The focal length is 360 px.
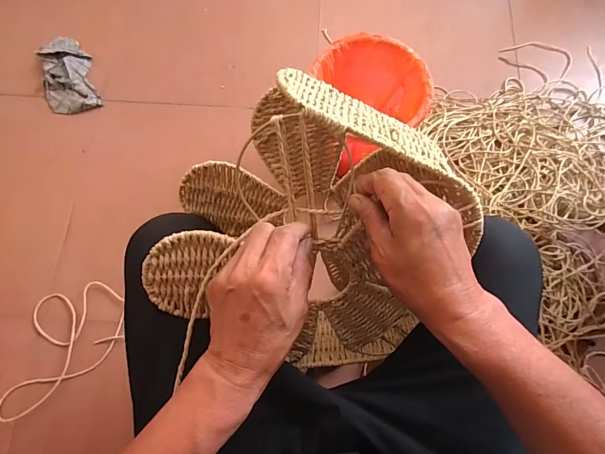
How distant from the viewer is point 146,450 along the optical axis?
289 mm

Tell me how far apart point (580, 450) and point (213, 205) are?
0.448 m

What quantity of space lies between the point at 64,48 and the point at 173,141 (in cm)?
43.9

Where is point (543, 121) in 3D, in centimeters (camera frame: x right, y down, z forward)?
(63.2, -27.7, 92.8)

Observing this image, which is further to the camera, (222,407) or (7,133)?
(7,133)

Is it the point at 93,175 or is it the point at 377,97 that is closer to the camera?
the point at 377,97

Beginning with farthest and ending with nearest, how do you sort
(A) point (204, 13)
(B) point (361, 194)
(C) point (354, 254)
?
(A) point (204, 13)
(C) point (354, 254)
(B) point (361, 194)

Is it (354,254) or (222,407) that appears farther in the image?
(354,254)

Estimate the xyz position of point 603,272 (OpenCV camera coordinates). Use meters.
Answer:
(0.720, 0.108, 0.843)

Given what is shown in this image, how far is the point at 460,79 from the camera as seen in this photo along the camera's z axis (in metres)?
1.028

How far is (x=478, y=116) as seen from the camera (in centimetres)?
93.9

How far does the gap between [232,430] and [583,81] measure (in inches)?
48.42

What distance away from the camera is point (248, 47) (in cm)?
108.3

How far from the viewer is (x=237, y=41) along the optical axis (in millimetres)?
1087

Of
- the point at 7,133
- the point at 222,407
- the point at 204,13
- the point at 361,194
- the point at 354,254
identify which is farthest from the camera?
the point at 204,13

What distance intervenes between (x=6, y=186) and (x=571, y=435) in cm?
121.9

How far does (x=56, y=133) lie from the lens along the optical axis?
1.009m

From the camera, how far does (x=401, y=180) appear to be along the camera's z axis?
307 mm

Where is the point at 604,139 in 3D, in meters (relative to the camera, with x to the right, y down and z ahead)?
(0.781, -0.227, 0.910)

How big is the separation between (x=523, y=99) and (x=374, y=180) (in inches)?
35.60

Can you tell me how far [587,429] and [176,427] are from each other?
1.018 feet

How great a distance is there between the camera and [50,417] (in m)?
0.795

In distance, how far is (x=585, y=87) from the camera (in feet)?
3.214
